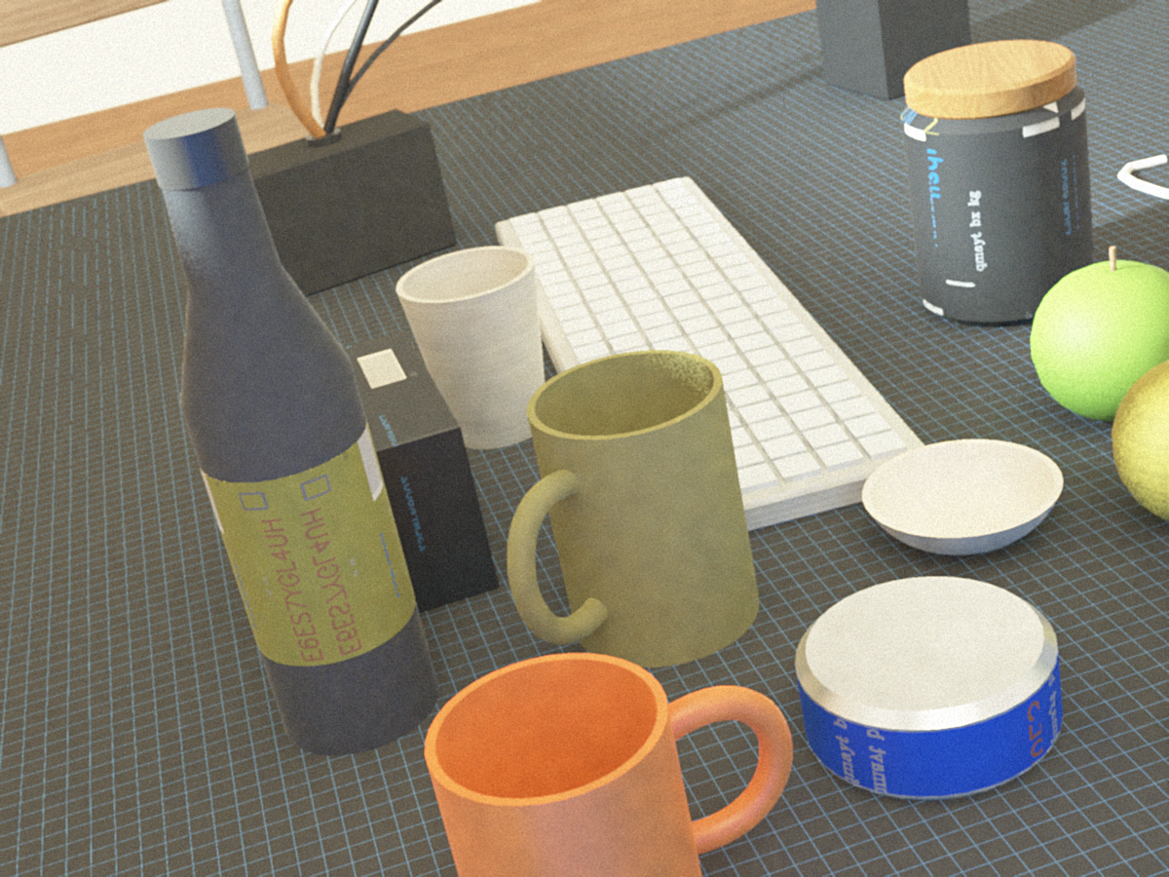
**Is the can at pixel (930, 688) less than 100 cm from the camera?**
yes

**Which is the more faraway one, the mug at pixel (575, 745) or the point at (781, 136)?**
the point at (781, 136)

**Need to know the nearer one: the cup at pixel (479, 338) or the bottle at pixel (288, 461).**
the bottle

